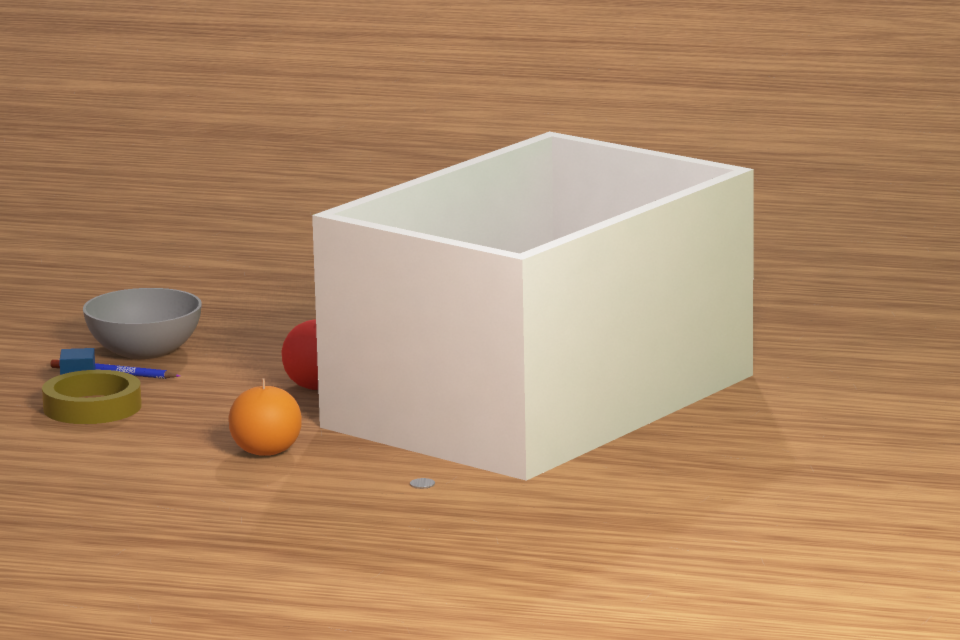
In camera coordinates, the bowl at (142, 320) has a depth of 393 cm.
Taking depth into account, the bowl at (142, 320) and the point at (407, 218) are 40 cm apart.
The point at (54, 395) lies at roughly 369 cm from the camera.
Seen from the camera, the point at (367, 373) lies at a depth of 359 cm.
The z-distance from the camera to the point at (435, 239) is 349 cm.
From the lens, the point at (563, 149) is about 384 cm away.
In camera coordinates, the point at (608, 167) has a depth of 381 cm.
